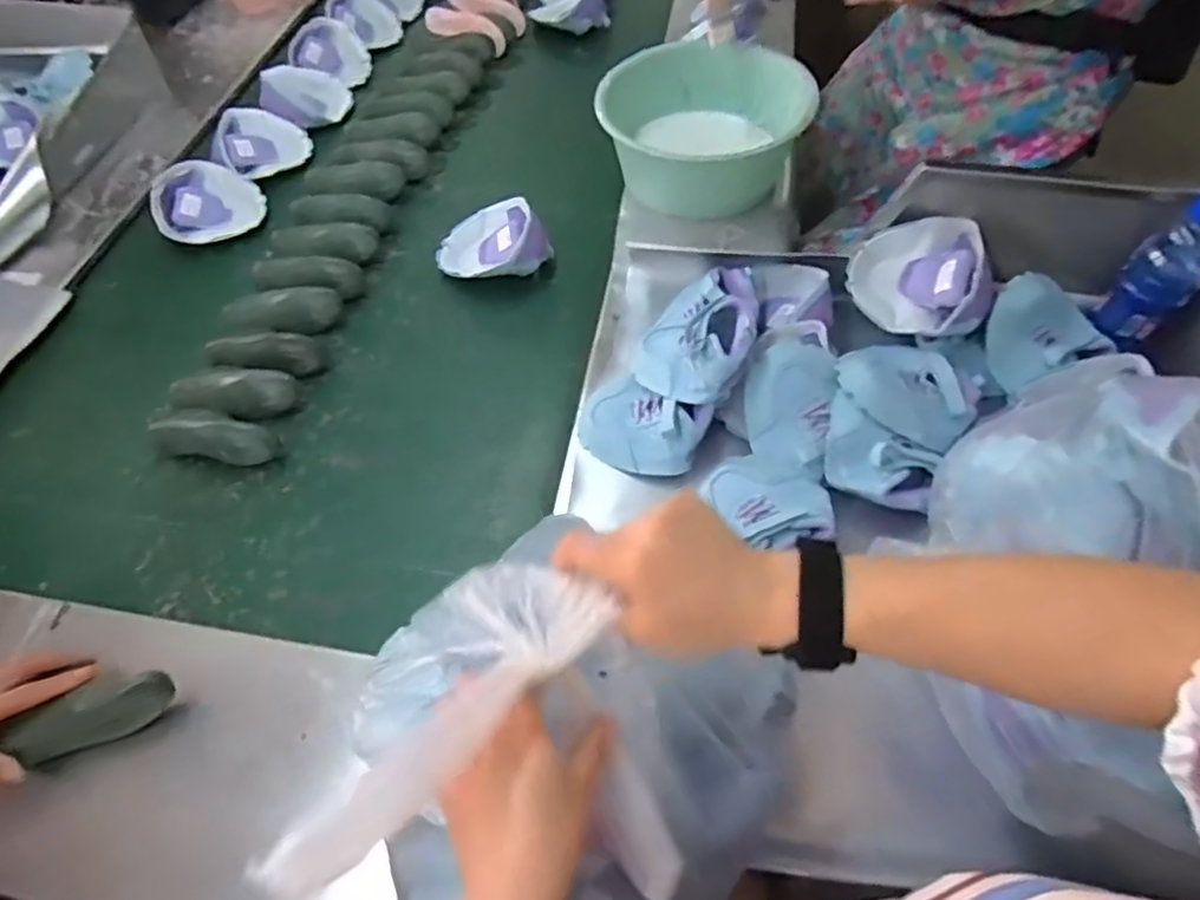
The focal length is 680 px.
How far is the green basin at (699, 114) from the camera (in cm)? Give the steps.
Endpoints: (593, 108), (818, 108)
Actual span ~ 34.2 cm
Span in the image = 818 - 593 = 225 px
Distance = focal length * actual span / span in the image = 680 * 34.2 / 225 = 103.4 cm
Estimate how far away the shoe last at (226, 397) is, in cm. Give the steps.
Endpoints: (168, 392), (301, 397)
Actual span ~ 16.8 cm
Span in the image = sqrt((301 - 168)**2 + (397 - 392)**2) = 133 px
Distance = focal length * actual span / span in the image = 680 * 16.8 / 133 = 85.9 cm
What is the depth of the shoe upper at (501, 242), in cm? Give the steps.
Endpoints: (436, 252), (553, 252)
Actual span ~ 17.1 cm
Span in the image = 553 - 436 = 117 px
Distance = focal length * actual span / span in the image = 680 * 17.1 / 117 = 99.4 cm
